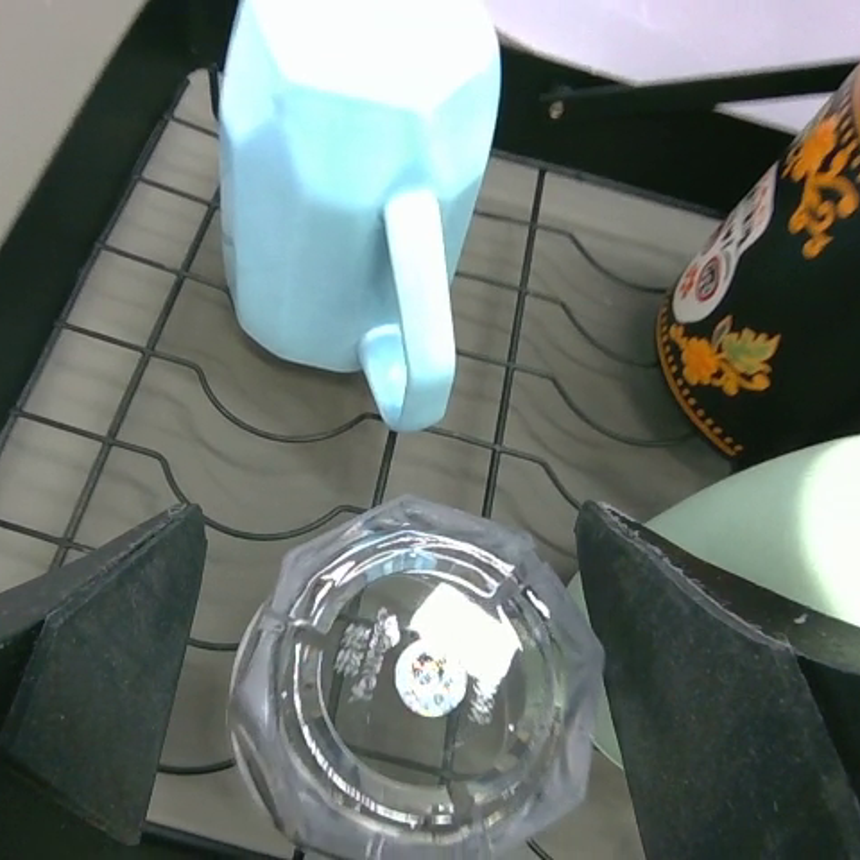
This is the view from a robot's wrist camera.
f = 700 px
Question: If a robot that mixes up left and right were told to grab the one on the right in this view, which of the dark flowered mug at pixel x=807, y=314 or the light blue handled mug at pixel x=357, y=103 would it grab?
Answer: the light blue handled mug

Question: If you tore the picture into two strips with a vertical tear separating the light blue handled mug at pixel x=357, y=103 from the dark flowered mug at pixel x=807, y=314, which strip would the dark flowered mug at pixel x=807, y=314 be on, the left or right strip?
Answer: right

